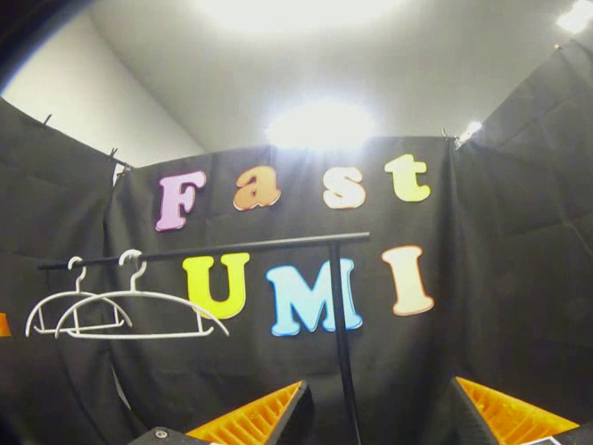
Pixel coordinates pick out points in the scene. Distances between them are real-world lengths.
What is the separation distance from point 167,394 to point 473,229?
1444mm

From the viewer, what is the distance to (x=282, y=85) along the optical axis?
2.231 metres

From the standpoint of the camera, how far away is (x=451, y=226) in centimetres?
100.2

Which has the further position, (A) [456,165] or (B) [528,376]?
(A) [456,165]

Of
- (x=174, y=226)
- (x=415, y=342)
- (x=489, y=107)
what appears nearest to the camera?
(x=415, y=342)

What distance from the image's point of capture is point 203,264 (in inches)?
48.06

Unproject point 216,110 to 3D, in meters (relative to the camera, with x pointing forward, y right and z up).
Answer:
(2.569, -0.866, 1.253)

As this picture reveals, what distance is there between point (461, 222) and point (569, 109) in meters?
0.661

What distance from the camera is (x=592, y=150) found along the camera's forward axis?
0.383 meters

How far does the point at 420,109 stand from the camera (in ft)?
7.691

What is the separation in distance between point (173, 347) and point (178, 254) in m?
0.707

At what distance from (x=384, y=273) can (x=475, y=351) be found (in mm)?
482

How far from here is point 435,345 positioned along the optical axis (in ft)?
2.835

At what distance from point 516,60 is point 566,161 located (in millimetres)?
1862

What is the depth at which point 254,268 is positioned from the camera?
3.750ft

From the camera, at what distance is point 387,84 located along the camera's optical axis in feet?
6.848

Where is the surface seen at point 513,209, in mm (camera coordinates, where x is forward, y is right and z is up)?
(710, 669, 70)

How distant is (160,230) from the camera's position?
134.6 cm

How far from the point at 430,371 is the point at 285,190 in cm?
104.5

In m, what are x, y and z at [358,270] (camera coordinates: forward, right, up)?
(1.036, 0.228, -0.204)

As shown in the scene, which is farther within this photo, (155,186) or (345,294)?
(155,186)

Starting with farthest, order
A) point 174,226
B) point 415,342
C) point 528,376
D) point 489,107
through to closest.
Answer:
point 489,107, point 174,226, point 415,342, point 528,376
